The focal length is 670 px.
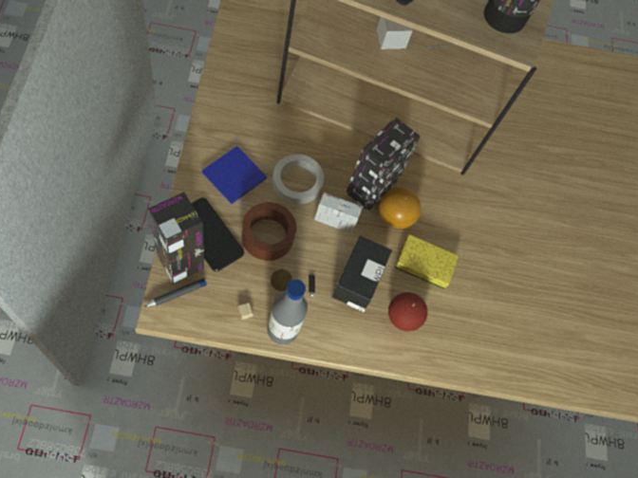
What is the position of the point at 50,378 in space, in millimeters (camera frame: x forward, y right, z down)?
(1787, -734, 383)

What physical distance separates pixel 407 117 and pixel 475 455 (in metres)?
0.980

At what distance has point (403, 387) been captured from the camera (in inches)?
75.70

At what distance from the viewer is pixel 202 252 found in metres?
1.218

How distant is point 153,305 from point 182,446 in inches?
26.89

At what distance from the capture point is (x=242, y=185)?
136.9 centimetres

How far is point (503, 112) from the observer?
4.121 ft

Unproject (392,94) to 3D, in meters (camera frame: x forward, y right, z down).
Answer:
(1.515, 0.165, -0.327)

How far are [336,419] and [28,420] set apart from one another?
2.728 feet

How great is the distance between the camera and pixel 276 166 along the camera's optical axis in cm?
138.2

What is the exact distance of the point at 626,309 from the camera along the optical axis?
1.388m

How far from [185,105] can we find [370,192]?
1090 mm

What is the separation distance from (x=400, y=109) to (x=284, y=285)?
51.0 cm

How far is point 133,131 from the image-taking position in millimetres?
1885

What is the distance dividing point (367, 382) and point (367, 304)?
71.1cm

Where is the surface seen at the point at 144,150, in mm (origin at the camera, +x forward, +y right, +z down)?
(2086, -552, -282)

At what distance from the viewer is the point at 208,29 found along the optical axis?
2.352 m

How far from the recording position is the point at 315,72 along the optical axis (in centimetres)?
151.1

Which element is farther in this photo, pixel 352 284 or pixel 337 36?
pixel 337 36
